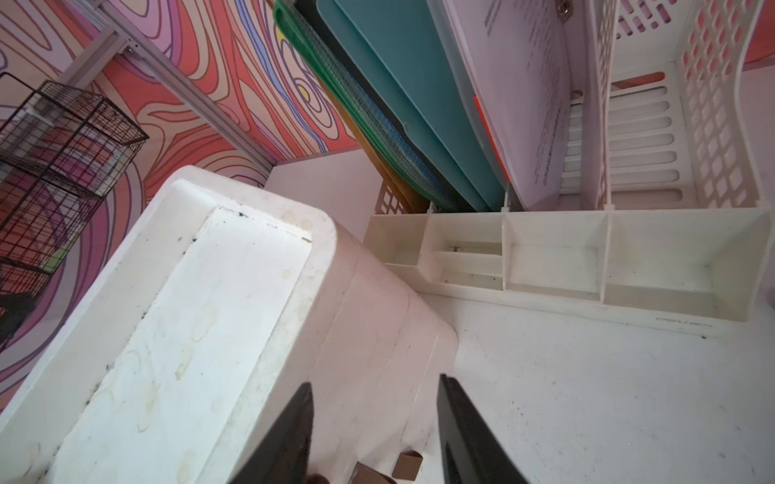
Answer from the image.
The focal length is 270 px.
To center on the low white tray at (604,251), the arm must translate right.
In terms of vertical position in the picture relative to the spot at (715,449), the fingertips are further up.
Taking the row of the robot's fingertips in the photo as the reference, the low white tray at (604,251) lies above it.
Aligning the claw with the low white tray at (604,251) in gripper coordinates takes 20 centimetres to the right and 2 centimetres down.
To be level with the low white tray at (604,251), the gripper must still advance 14 centimetres.
